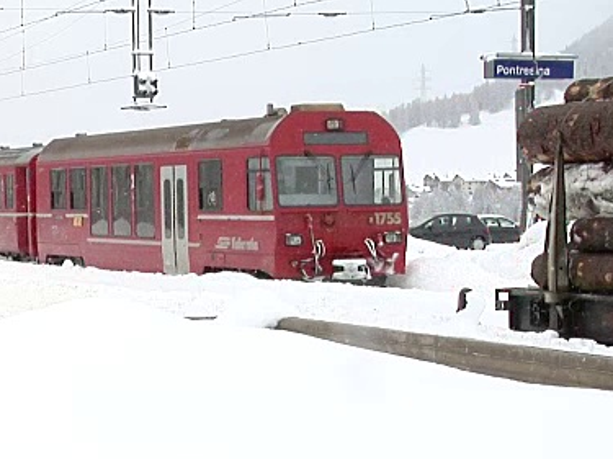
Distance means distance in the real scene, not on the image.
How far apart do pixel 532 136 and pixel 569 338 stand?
63.6 inches

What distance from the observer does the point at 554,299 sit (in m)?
11.2

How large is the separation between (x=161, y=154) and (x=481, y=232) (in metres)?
27.1

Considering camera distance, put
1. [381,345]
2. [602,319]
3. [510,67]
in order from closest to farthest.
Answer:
[381,345] < [602,319] < [510,67]

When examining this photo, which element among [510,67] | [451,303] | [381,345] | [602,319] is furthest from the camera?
[510,67]

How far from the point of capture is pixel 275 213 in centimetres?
2089

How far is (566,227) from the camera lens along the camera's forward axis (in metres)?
11.3

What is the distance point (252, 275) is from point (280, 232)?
1139mm

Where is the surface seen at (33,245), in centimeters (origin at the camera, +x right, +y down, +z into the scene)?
(-564, 34, 2967)

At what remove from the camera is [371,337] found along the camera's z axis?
855cm

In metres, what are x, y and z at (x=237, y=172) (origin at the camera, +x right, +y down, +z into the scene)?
(-1.03, -0.86, 21.67)

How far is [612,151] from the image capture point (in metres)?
10.7

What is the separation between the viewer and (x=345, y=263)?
2142 centimetres

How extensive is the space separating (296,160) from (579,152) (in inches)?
417

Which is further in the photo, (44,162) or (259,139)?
(44,162)

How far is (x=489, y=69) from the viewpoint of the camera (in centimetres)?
2485

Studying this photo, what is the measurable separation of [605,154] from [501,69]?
46.7ft

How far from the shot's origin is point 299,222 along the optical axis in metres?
21.1

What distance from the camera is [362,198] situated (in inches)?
868

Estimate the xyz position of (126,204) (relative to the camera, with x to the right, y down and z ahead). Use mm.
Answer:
(-3091, -421, 24730)

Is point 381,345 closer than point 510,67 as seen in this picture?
Yes

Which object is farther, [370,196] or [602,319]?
[370,196]

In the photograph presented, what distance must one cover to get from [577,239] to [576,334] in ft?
2.40
